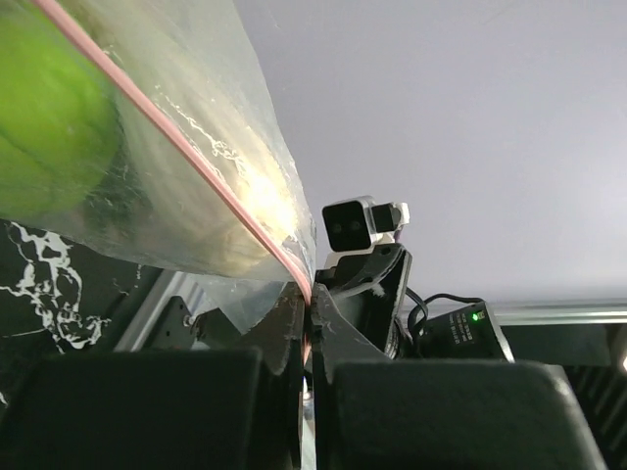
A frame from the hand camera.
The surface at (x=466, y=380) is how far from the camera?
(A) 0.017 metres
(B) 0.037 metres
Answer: B
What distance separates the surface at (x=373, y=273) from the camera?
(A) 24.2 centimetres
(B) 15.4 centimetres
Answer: A
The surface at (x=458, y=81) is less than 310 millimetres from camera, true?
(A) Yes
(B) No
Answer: B
